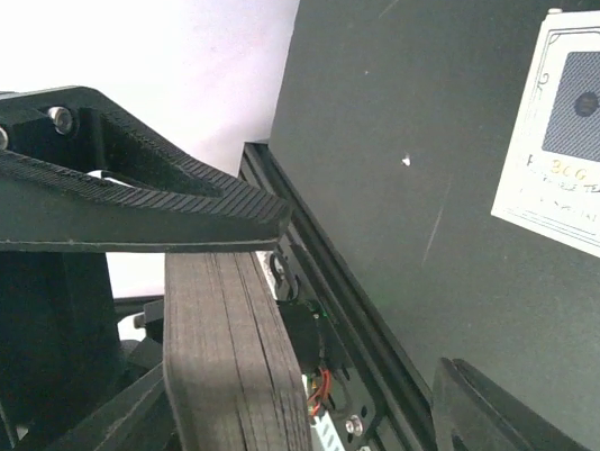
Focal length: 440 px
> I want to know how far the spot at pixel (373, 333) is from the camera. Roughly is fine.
About 34 cm
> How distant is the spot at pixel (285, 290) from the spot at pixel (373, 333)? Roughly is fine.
About 15 cm
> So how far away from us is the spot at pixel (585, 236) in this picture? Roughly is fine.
About 17 cm
